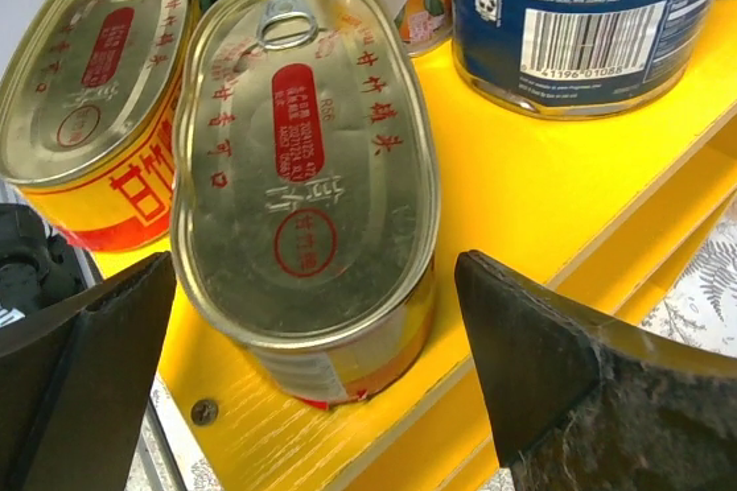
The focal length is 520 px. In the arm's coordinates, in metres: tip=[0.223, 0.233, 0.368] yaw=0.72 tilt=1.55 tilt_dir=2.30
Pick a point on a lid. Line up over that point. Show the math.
Lid: pixel (93, 64)
Going straight down, the gripper lands at: (316, 259)
Offset right in the image ≈ -0.079 m
Offset up in the image ≈ 0.076 m
Image right, in the arm's axes = (cos(yaw), sin(yaw)) = (cos(0.72), sin(0.72)) = (0.752, 0.659)
Image up, in the arm's axes = (-sin(yaw), cos(yaw)) = (-0.659, 0.752)
Move = offset right × image right + offset up × image up = -0.079 × (0.752, 0.659) + 0.076 × (-0.659, 0.752) = (-0.109, 0.005) m
Goal = tip + move = (0.223, 0.233) + (-0.109, 0.005) = (0.114, 0.238) m
Length of the move = √((-0.109)² + 0.005²) = 0.109 m
Lined up to begin with (within 0.02 m)? 0.109 ≥ 0.02, so no
